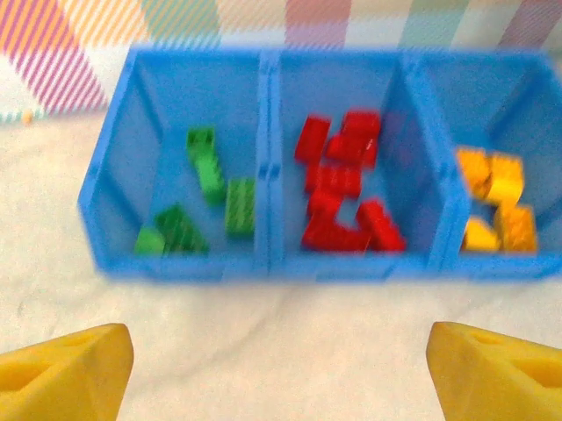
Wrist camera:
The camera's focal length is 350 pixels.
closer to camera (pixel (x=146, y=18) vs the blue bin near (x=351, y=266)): blue bin near (x=351, y=266)
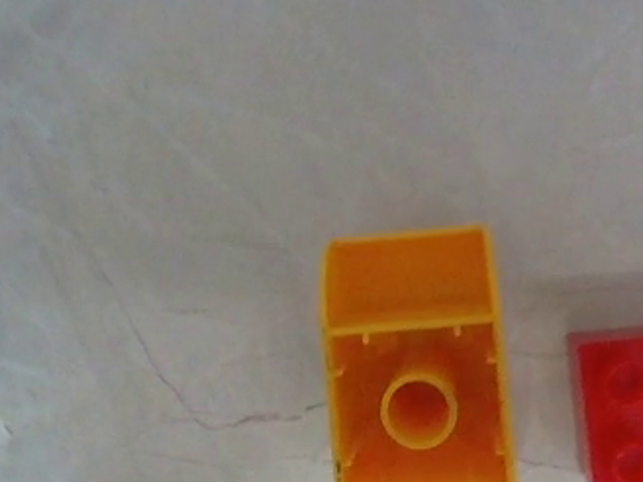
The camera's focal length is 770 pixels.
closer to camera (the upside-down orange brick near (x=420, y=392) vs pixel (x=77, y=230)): upside-down orange brick near (x=420, y=392)
